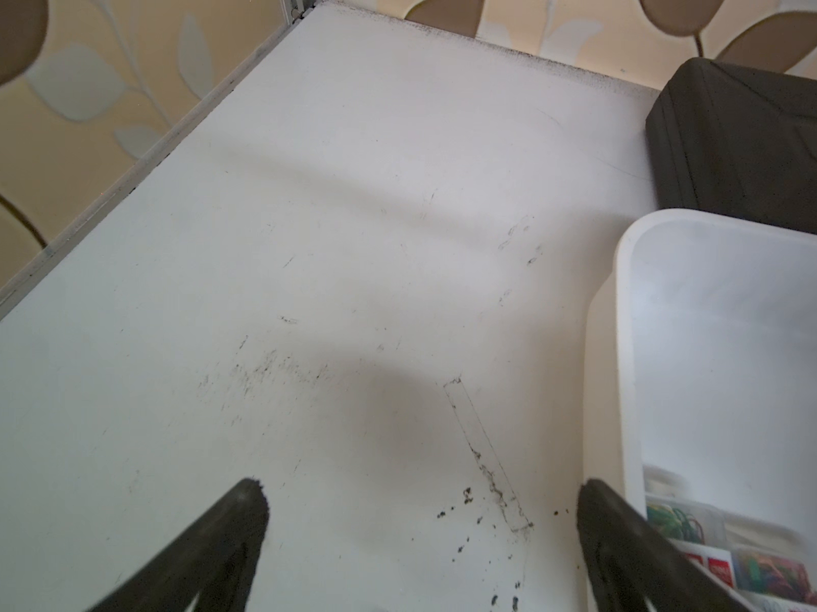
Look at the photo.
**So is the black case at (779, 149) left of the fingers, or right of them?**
Right

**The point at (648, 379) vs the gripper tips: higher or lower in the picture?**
Higher

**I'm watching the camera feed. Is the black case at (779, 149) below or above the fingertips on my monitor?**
Above

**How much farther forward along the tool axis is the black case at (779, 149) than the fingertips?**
About 201 mm

